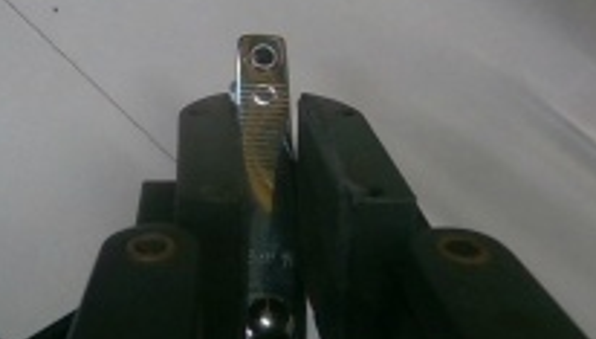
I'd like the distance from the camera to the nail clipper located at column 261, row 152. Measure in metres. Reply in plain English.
Looks like 0.10 metres.

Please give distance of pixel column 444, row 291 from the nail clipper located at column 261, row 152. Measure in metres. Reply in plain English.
I'd say 0.04 metres.

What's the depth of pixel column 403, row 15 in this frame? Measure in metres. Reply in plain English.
It's 0.16 metres away.

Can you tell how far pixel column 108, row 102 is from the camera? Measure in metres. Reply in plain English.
Around 0.15 metres.

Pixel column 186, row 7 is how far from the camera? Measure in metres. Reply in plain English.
The depth is 0.16 metres.

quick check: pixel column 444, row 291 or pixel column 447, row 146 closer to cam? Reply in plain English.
Closer: pixel column 444, row 291

